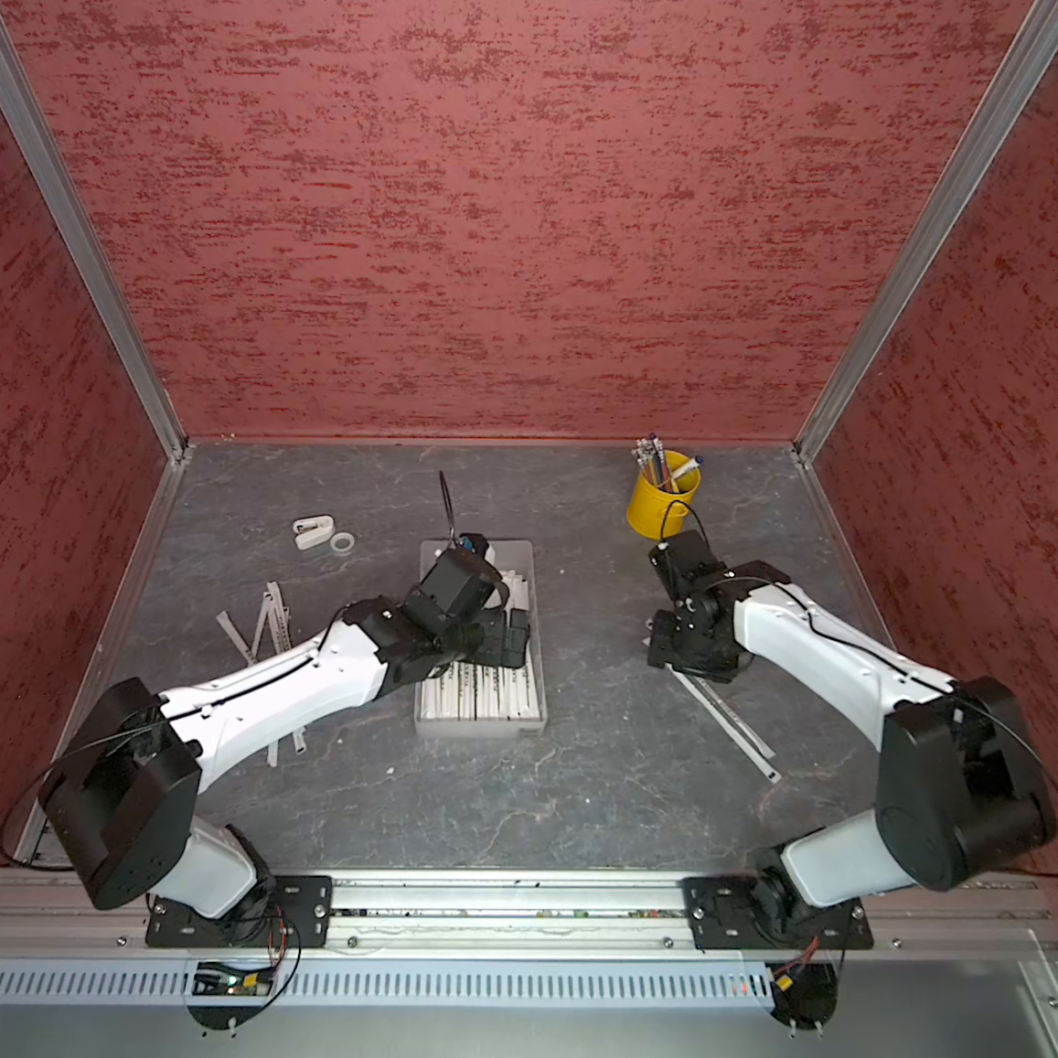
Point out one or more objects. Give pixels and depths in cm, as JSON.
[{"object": "pens in yellow cup", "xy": [647, 453], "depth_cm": 97.7}, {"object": "aluminium front rail", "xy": [985, 911], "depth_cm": 77.5}]
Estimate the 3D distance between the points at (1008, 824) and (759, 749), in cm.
44.2
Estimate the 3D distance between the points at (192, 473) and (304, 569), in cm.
32.0
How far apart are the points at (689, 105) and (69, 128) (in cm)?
78.4
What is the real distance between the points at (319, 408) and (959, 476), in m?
0.998
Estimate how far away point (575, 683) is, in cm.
94.0
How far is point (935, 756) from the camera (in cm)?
43.8
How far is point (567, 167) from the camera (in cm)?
87.4
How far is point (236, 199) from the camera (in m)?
0.909
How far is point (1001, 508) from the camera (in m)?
0.826
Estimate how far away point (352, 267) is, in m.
0.993
